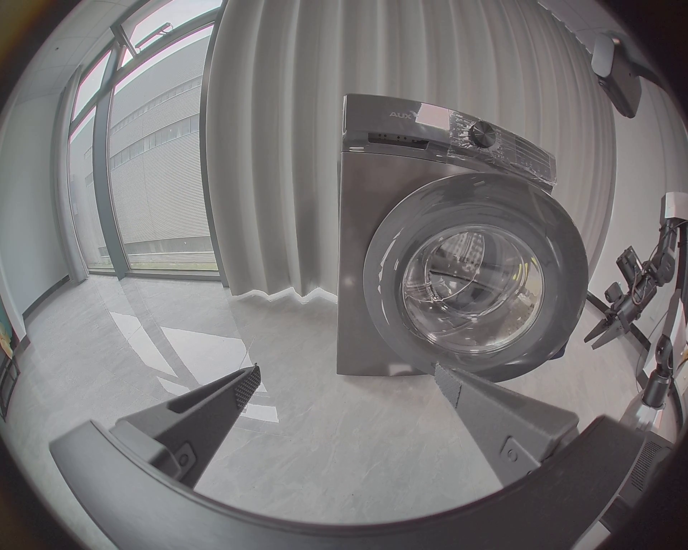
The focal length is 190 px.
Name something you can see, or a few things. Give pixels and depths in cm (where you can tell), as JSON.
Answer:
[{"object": "machine", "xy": [443, 273]}, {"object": "white curtain", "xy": [287, 144], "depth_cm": 72.2}]

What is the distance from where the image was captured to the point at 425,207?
0.35 meters

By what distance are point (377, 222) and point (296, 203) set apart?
58.8 cm

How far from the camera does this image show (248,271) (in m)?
1.06

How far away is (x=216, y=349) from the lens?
72.6 centimetres

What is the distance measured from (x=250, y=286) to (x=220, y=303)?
0.711 feet

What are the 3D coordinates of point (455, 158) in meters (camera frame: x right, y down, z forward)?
(0.232, -0.242, 0.313)

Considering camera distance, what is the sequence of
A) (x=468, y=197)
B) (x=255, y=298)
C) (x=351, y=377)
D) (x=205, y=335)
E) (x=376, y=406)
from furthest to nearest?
(x=255, y=298)
(x=205, y=335)
(x=351, y=377)
(x=376, y=406)
(x=468, y=197)

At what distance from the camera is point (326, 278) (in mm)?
1080

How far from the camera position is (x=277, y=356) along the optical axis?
0.74 meters

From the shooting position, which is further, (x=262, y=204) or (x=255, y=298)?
(x=255, y=298)

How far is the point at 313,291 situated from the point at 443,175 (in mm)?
965

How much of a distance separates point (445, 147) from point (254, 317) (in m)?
1.06

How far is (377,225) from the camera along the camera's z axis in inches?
15.64

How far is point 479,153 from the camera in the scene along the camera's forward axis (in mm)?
298

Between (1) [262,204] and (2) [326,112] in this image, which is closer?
(2) [326,112]

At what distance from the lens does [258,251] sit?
0.96 m

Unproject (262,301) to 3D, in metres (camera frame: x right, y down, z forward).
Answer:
(-0.492, 0.162, 1.076)
